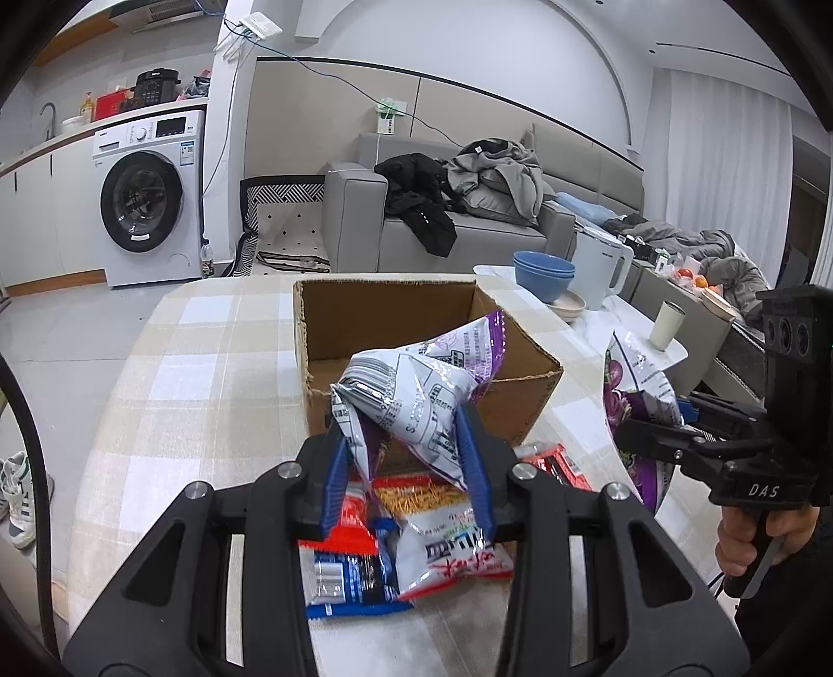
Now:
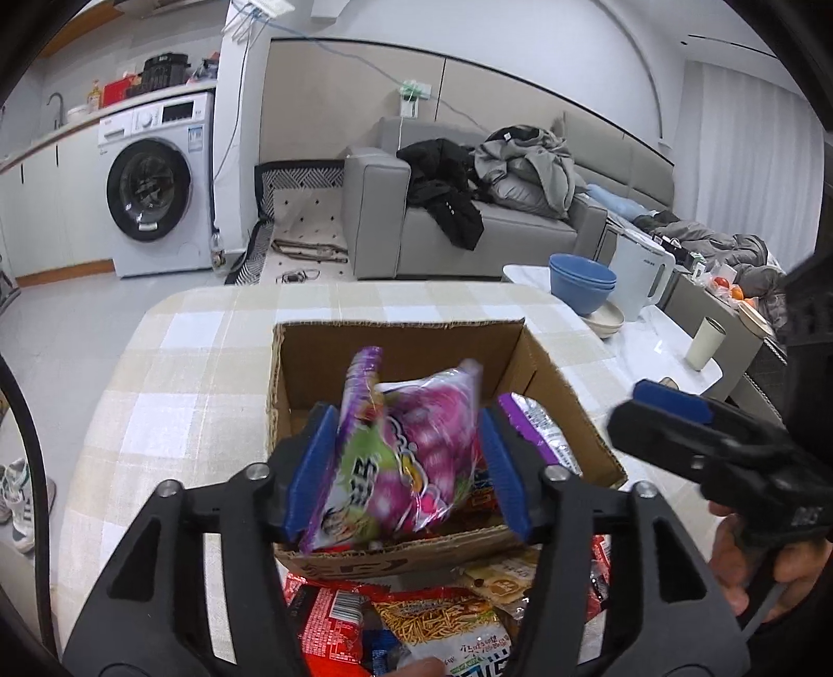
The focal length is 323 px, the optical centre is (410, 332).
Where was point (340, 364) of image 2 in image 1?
[343, 312]
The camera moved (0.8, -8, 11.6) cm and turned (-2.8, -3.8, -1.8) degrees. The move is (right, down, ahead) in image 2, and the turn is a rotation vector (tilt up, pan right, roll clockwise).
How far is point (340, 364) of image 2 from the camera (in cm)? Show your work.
In image 1: (343, 312)
Lens distortion: small
With the camera's turn undone = (343, 312) rotated by (2.8, 3.8, 1.8) degrees = (366, 295)
Shift in y = 295 - 364 = -69 px
Pixels from centre = 295 - 332 = -37 px
Depth = (focal length * move down - pixels from centre * move ahead) / shift = (323 * (-8) - (-37) * 11.6) / (-69) = (-2584 - (-429.2)) / (-69) = -2154.8 / (-69) = 31.2 cm
